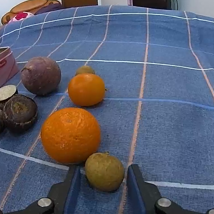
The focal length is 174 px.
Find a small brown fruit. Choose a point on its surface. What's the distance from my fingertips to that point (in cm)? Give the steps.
Where the fingertips would meet: at (103, 172), depth ≈ 12.9 cm
Small brown fruit: at (104, 171), depth ≈ 10.5 cm
Ahead = object depth - fingertip depth = 10.5 - 12.9 = -2.4 cm
Right of the fingertips ≈ 0.1 cm
Down from the fingertips ≈ -0.7 cm
Straight-line distance = sqrt(ahead^2 + right^2 + down^2) = sqrt((-2.4)^2 + 0.1^2 + (-0.7)^2) = 2.5 cm
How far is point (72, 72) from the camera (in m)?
0.24
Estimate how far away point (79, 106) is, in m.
0.18
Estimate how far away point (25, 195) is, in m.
0.12
